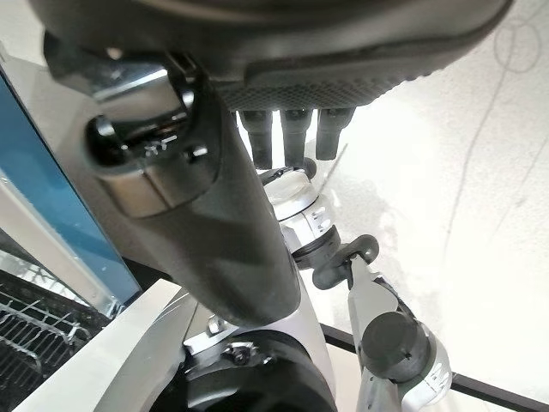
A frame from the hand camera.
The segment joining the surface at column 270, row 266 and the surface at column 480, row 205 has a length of 71.0 cm.
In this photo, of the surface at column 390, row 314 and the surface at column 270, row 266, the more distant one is the surface at column 390, row 314.
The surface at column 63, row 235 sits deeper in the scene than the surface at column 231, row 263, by 32.2 cm.
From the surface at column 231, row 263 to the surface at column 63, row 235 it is 44.6 cm.
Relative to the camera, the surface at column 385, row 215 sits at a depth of 67.7 cm.
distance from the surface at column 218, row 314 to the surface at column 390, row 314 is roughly 33.1 cm
